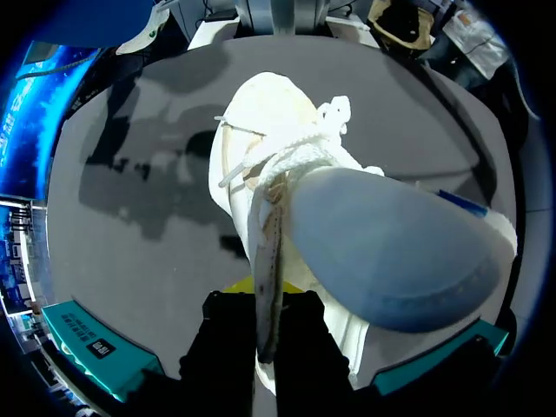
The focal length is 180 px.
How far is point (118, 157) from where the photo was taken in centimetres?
23.7

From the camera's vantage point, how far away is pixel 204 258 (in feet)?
0.698

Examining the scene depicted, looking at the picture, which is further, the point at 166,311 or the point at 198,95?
the point at 198,95

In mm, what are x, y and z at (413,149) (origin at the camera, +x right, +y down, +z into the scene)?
(210, -86, 203)

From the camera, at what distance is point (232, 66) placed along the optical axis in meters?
0.232

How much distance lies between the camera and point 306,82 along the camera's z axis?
22.1 centimetres

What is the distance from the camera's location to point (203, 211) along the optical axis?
217 mm

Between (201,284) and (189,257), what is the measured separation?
1.49 inches

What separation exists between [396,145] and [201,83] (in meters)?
0.313

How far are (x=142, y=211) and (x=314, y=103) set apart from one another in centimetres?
29.1

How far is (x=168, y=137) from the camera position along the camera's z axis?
23.0cm

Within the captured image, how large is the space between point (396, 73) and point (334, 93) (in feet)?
0.551

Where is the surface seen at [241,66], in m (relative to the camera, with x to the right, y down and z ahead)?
(-0.049, -0.230, 0.231)

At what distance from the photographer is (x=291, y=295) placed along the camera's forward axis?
83 mm

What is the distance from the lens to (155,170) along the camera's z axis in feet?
0.745

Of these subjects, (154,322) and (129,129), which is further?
(129,129)

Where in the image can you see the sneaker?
(270,122)
